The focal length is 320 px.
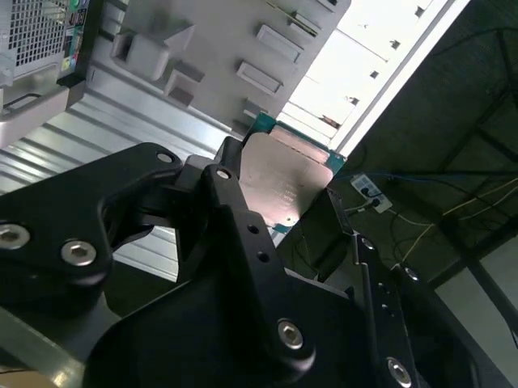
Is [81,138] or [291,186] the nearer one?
[291,186]

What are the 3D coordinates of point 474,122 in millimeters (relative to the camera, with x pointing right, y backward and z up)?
(861, -1258, 272)

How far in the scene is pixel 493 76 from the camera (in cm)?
116.3

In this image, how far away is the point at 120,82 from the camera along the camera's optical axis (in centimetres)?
41.7

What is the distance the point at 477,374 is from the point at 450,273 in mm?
1934

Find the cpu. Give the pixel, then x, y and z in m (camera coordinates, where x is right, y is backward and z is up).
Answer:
(284, 180), at (0.013, -0.151, 0.005)

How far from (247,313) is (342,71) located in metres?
0.395

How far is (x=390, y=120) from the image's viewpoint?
1.265 m

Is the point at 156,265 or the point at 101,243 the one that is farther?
the point at 156,265

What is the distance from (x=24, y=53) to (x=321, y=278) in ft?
1.070

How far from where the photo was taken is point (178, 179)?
0.109 metres

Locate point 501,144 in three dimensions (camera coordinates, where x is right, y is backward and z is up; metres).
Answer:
(0.993, -1.291, 0.190)

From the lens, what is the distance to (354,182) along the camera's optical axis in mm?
1425

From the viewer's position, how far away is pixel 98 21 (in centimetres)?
36.5

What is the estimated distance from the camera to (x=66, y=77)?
377 mm

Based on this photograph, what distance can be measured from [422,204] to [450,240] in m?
0.195

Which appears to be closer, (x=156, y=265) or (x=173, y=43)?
(x=173, y=43)

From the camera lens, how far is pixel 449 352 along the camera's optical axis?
0.090 m
